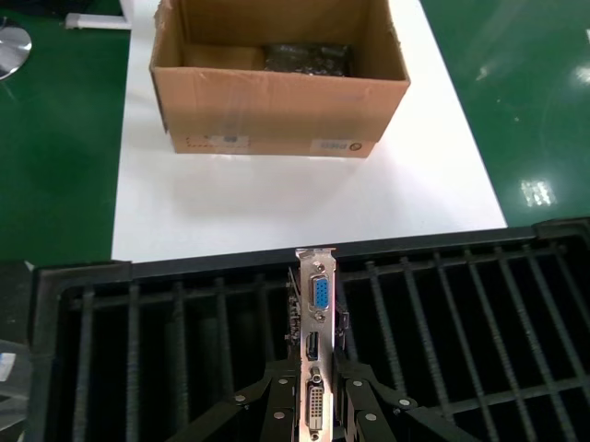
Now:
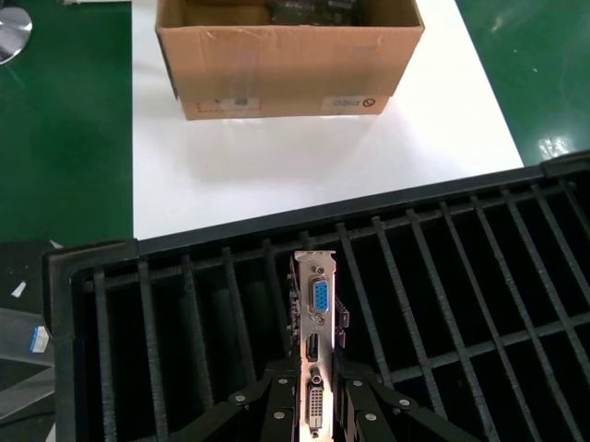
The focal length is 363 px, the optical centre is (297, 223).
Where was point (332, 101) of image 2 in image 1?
[319, 144]
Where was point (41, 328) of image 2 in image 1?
[6, 354]
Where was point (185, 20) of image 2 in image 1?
[182, 55]
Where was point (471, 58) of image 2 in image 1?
[455, 109]
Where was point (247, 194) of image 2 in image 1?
[230, 231]
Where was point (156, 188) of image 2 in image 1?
[138, 219]
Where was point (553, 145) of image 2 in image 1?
[533, 191]
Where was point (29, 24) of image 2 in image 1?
[28, 44]
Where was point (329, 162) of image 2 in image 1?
[314, 203]
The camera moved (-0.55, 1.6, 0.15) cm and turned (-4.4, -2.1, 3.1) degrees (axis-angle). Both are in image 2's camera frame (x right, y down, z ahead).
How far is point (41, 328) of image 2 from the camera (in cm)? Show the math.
Match in image 1: (6, 354)
Lens distortion: small
With the camera's turn undone = (6, 354) rotated by (4.4, 2.1, -3.1) degrees = (40, 334)
Shift in y = 334 − 328 = 6 px, too small to triangulate
Depth ≈ 77.1 cm
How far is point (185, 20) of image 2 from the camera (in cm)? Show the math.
Match in image 1: (182, 55)
Lens distortion: small
With the camera's turn undone = (182, 55) rotated by (4.4, 2.1, -3.1) degrees = (182, 28)
Shift in y = 28 − 20 = 8 px, too small to triangulate
Depth ≈ 58.3 cm
